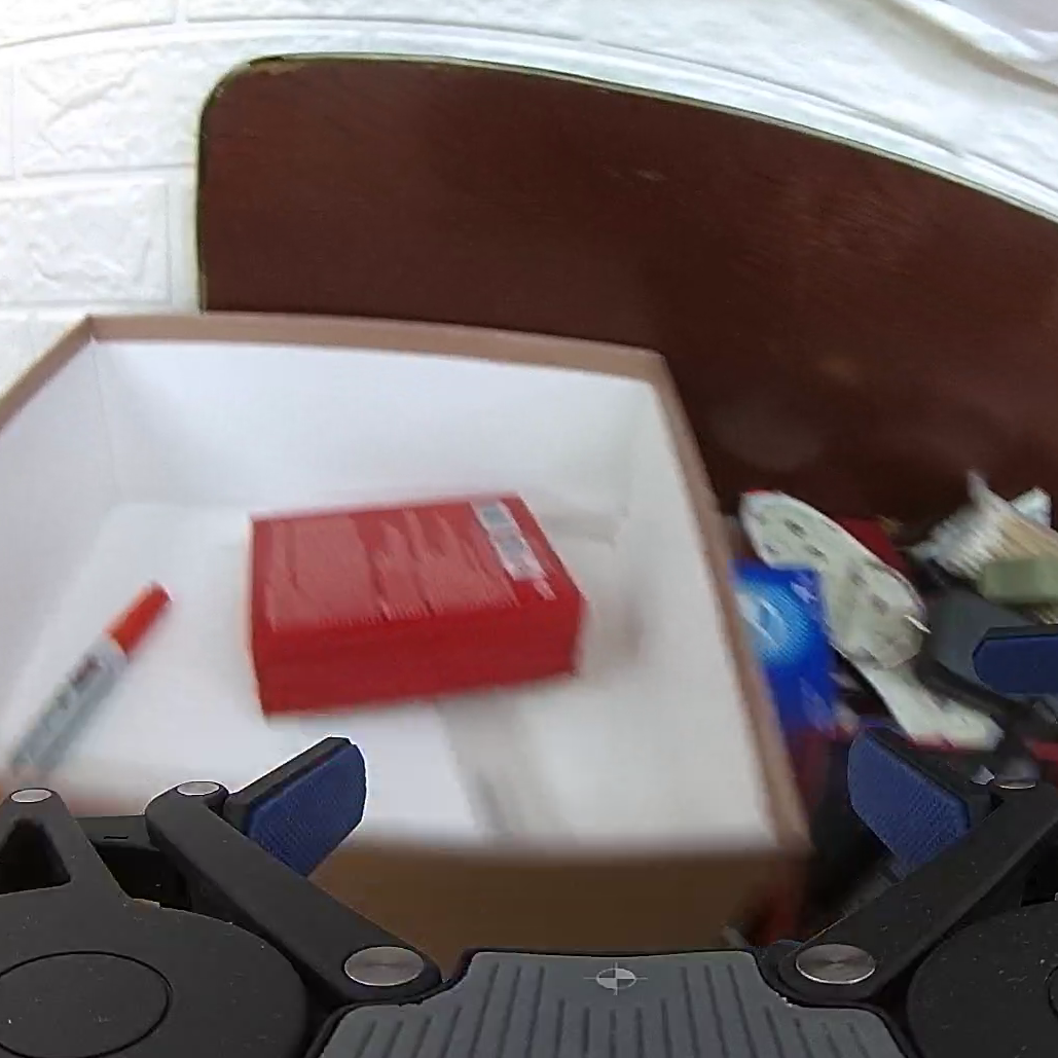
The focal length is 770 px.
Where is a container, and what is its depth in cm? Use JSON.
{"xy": [678, 439], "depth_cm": 31.8}
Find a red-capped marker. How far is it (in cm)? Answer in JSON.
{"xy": [90, 683], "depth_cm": 28.8}
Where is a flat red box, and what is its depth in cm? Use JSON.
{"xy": [414, 600], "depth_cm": 30.3}
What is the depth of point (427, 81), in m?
0.283
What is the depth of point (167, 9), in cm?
24.7
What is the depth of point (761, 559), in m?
0.378
